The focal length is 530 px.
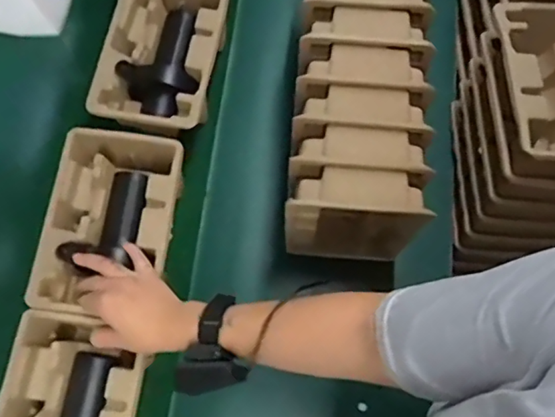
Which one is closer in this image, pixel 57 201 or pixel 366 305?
pixel 366 305

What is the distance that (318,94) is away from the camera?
0.57m

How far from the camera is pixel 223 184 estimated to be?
0.76 metres

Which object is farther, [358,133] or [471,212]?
[471,212]

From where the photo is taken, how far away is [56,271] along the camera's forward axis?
619mm

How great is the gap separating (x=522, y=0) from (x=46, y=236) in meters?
0.63

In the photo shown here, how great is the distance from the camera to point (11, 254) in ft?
2.89

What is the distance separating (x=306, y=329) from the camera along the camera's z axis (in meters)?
0.47

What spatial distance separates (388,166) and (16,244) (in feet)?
2.17

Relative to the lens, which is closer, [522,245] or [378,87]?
[378,87]

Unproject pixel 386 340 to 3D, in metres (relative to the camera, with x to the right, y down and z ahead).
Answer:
(0.083, 0.101, 0.407)

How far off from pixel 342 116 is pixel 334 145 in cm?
3.1

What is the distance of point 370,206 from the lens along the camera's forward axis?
20.13 inches

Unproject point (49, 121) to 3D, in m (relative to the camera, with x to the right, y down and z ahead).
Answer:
(-0.378, -0.143, 0.879)

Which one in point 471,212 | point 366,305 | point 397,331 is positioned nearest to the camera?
point 397,331

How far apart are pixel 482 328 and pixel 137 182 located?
0.47 meters

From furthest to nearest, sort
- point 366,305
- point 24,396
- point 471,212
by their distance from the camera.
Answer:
point 471,212, point 24,396, point 366,305

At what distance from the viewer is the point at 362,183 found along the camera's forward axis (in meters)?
0.52

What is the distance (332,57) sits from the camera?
1.845ft

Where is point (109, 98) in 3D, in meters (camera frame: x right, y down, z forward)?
(-0.219, -0.143, 0.692)

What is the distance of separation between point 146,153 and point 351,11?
1.050 feet

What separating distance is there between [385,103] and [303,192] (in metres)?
0.13

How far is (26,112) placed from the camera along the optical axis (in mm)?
858
